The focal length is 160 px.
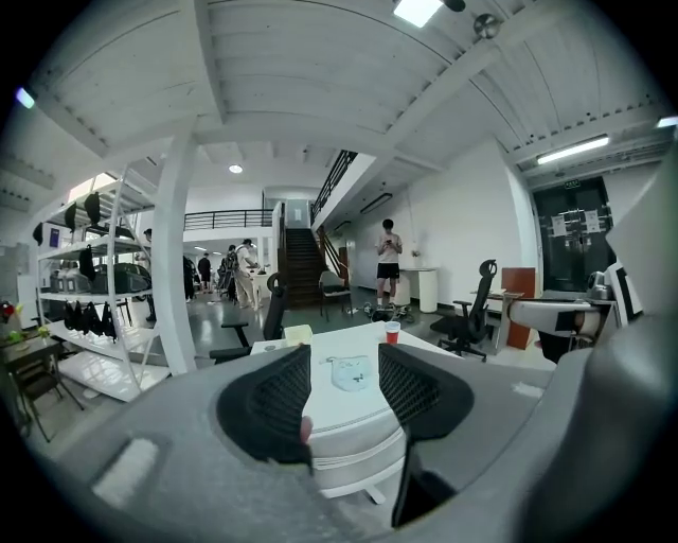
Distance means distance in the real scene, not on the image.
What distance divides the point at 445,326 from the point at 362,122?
2541 millimetres

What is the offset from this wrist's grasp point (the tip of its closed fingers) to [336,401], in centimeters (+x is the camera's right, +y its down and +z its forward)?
(-2.1, 33.9, 27.3)

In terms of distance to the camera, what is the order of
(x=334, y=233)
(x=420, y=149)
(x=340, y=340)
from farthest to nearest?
(x=334, y=233), (x=420, y=149), (x=340, y=340)

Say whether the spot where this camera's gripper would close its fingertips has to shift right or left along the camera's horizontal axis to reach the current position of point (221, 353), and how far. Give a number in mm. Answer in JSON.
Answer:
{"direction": "left", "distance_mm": 698}

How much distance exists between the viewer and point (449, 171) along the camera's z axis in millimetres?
2133

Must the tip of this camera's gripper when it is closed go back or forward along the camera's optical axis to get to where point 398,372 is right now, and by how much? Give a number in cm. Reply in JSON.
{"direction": "back", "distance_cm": 4.2}

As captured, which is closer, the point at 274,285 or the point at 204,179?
the point at 274,285

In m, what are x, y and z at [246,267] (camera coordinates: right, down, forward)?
(-2.212, 0.023, 3.413)

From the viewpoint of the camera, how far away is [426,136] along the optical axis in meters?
1.674

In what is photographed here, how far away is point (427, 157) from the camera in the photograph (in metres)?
2.030

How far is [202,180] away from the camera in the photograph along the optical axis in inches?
155.33

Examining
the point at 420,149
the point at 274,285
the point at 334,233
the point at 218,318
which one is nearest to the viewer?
the point at 274,285

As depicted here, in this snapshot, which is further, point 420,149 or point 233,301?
point 233,301

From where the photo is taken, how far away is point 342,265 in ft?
11.836

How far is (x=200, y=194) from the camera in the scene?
4.146 meters

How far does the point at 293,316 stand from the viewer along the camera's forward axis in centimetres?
275.3

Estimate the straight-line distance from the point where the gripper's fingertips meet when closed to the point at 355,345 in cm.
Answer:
71.3

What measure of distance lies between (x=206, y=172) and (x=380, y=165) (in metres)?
5.651

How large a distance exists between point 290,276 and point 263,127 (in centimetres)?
342.4

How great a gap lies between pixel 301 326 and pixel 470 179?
2.894 metres

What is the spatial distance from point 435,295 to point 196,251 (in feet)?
22.875

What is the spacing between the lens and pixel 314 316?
2761mm

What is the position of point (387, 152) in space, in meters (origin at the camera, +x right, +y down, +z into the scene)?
(0.617, -1.530, 1.815)

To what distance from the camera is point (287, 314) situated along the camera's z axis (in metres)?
2.882

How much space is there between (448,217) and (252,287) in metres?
4.127

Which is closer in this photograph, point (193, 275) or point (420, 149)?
point (420, 149)

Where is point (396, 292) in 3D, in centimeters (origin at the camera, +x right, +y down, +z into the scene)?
(108.5, 49.3, 297.8)
